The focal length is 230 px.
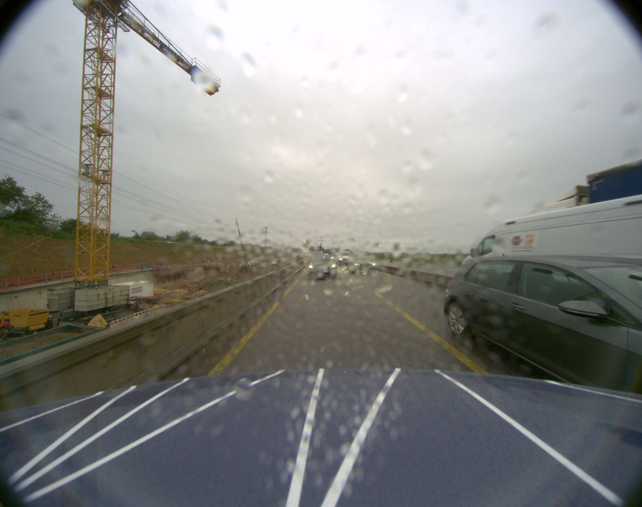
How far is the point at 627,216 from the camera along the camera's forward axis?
4.46 metres

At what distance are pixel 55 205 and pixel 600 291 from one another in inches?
2892

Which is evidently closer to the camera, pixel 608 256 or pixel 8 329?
pixel 608 256

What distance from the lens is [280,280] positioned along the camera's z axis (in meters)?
11.0

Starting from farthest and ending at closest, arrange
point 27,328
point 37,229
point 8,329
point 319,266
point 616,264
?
point 37,229, point 27,328, point 8,329, point 319,266, point 616,264

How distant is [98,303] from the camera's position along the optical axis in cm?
2139

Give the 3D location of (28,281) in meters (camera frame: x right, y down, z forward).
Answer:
(-33.19, 2.86, 25.44)

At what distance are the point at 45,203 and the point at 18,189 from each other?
410cm

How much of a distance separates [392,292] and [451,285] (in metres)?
5.20

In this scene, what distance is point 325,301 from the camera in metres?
7.81

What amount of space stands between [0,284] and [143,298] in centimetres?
1222

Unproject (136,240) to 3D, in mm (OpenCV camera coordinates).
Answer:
(-45780, -3853, 55608)

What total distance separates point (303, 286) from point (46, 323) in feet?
74.8

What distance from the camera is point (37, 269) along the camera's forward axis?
30.2m

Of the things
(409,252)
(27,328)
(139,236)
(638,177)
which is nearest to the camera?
(638,177)

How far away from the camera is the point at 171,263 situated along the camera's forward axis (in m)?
54.2

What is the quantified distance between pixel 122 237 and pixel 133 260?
16.6m

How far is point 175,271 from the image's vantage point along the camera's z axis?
47.2 m

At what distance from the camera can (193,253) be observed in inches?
2822

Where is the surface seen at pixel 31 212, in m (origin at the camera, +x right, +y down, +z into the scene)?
(-58.01, -8.65, 44.98)

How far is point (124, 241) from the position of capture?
2044 inches

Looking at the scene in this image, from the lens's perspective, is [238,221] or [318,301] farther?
[238,221]
